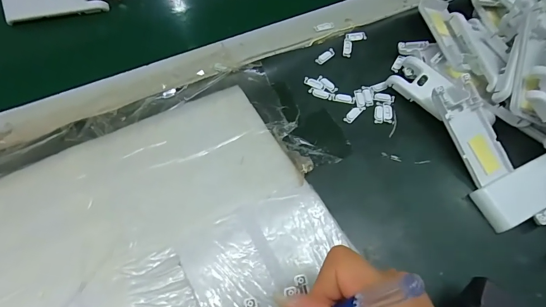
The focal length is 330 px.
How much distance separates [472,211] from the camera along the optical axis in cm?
28.7

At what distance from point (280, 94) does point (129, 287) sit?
0.699 ft

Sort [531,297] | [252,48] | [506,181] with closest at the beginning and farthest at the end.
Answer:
[531,297] → [506,181] → [252,48]

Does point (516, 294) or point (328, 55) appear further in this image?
point (328, 55)

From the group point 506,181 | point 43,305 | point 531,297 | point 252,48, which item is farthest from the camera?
point 252,48

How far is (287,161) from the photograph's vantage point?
11.37 inches

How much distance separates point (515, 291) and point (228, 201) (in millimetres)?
241

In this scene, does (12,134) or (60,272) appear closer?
(60,272)

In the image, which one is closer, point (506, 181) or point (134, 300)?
point (134, 300)

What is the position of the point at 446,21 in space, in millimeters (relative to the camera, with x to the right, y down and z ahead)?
(189, -143, 357)

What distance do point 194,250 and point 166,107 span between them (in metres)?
0.135

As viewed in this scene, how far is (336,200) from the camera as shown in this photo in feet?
0.949

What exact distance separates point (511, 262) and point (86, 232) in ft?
1.116

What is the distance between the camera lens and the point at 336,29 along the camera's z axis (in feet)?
1.198

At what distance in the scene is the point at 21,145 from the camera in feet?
0.937

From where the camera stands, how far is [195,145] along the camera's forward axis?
29.1cm

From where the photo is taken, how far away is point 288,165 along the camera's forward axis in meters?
0.286

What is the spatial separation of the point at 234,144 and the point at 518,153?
0.260m

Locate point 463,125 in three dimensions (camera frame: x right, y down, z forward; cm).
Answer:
(17.8, -2.6, 30.8)

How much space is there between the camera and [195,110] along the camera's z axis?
0.308 meters

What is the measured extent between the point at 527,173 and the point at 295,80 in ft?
0.750

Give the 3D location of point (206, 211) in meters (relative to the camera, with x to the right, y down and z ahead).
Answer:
(-0.054, 0.047, 0.266)

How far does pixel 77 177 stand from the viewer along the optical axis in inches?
10.50
